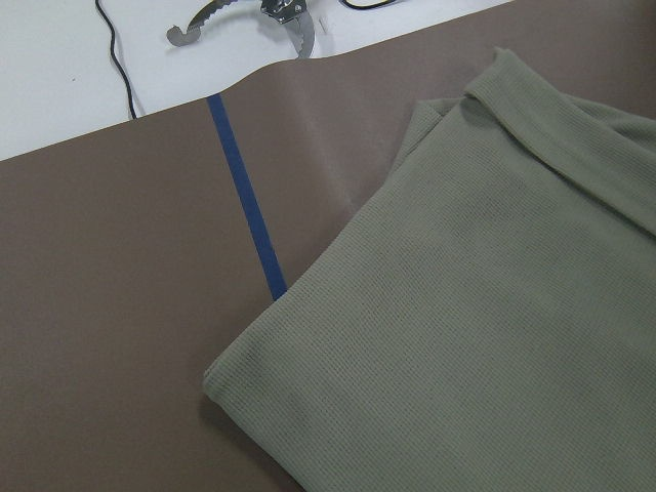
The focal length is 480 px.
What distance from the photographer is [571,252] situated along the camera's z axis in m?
0.288

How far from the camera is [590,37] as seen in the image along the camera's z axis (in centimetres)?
35.2

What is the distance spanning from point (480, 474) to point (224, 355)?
0.488 ft

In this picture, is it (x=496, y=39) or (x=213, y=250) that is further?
(x=496, y=39)

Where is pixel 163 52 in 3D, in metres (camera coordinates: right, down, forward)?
(-0.173, -0.206, 0.500)

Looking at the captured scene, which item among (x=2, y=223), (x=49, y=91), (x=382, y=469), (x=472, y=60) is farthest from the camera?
(x=49, y=91)

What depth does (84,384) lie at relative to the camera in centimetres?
27.1

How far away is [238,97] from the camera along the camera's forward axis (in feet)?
1.127

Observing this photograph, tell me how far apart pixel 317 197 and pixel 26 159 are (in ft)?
0.677

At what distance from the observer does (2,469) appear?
10.05 inches

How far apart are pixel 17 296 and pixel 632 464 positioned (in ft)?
1.182

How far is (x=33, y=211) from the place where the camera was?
0.315m

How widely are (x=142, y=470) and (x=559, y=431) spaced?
0.221 m

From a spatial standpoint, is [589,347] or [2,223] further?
[2,223]

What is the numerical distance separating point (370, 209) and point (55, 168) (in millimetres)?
218

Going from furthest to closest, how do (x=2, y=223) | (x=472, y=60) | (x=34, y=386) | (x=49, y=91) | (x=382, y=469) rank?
(x=49, y=91)
(x=472, y=60)
(x=2, y=223)
(x=34, y=386)
(x=382, y=469)

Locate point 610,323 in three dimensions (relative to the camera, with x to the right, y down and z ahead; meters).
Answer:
(0.160, 0.042, 0.270)

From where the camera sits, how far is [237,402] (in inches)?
10.35

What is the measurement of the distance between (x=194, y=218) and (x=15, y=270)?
0.379 ft

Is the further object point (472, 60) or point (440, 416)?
point (472, 60)

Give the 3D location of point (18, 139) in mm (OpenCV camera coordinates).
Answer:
(-304, -107, 466)

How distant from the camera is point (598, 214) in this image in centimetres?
29.7

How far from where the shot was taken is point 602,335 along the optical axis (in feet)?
0.879
